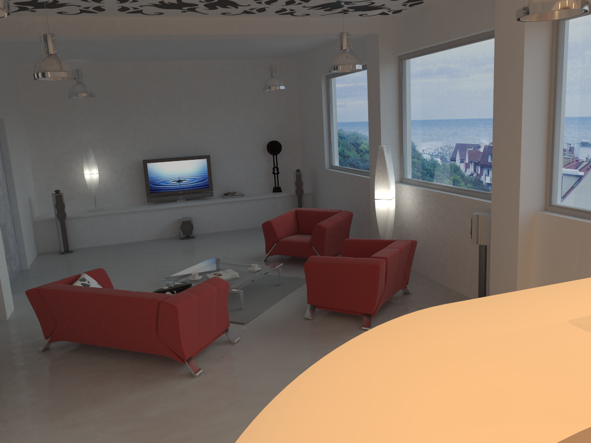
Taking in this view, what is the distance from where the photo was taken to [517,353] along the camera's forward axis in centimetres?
97

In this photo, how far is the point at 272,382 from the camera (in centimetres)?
439

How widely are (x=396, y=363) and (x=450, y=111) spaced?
574 centimetres

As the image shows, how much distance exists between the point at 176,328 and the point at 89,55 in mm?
6508

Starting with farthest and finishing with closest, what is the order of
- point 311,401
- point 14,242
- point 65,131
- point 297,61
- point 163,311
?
1. point 297,61
2. point 65,131
3. point 14,242
4. point 163,311
5. point 311,401

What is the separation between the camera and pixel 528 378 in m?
0.89

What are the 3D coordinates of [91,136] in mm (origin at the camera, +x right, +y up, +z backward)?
(-4040, 1674, -10136)

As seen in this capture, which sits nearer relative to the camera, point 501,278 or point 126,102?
point 501,278

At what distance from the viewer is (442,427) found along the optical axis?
0.83 meters

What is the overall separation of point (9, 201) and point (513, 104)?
7552mm

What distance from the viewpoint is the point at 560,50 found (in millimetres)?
4601

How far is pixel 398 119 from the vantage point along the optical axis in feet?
24.3

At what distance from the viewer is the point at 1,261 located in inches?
247

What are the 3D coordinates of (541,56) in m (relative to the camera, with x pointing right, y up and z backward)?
(2.23, 1.50, -4.65)

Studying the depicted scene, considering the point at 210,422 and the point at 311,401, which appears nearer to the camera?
the point at 311,401

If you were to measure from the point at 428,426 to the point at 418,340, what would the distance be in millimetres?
260

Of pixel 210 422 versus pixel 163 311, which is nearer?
pixel 210 422

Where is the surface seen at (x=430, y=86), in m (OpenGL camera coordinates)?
(1.74, 1.74, -6.62)

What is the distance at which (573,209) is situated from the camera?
4641 mm

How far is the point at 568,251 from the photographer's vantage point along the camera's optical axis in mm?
4605

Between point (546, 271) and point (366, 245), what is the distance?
2.08m

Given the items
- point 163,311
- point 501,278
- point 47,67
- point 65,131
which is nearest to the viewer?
point 163,311

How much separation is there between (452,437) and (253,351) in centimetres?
435
